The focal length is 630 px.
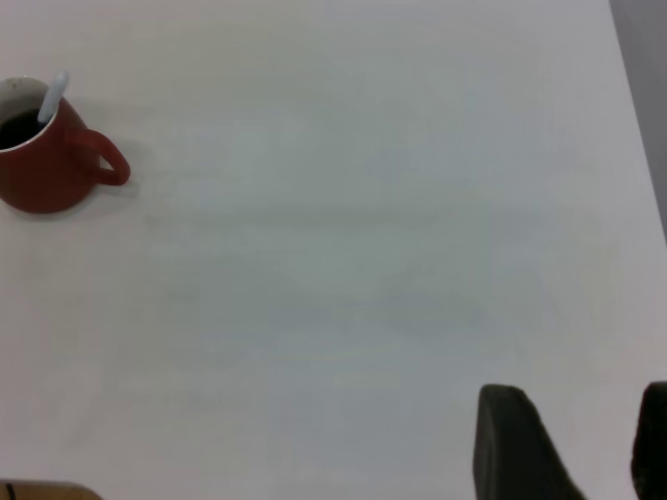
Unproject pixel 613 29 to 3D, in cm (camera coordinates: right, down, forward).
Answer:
(29.2, -23.2, 65.5)

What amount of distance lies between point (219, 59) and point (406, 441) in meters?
0.42

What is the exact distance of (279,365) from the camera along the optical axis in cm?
49.6

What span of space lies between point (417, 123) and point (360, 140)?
0.06m

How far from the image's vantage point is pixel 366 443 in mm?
466

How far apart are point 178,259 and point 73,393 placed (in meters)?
0.13

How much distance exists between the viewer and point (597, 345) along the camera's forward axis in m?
0.50

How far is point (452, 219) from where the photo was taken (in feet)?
1.82

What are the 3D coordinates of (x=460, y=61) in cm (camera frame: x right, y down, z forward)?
(13.2, -19.4, 63.8)

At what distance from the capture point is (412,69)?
0.64 meters

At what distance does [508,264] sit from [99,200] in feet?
1.19

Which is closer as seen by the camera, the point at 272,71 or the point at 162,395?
the point at 162,395

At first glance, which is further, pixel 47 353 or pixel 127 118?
pixel 127 118

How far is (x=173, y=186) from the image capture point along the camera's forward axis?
57.6cm

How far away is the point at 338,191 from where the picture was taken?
1.871 feet

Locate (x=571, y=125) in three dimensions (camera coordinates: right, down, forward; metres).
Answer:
(0.228, -0.122, 0.598)

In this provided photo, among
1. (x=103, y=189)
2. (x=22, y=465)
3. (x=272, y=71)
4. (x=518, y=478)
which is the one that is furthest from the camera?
(x=272, y=71)

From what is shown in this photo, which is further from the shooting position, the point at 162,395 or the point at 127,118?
the point at 127,118

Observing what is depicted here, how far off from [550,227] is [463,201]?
77mm

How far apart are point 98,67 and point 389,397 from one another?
17.28 inches

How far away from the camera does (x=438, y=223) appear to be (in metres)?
0.55

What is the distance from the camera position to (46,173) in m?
0.52

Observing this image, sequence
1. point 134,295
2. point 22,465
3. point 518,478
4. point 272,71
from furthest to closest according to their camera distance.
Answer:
point 272,71
point 134,295
point 22,465
point 518,478
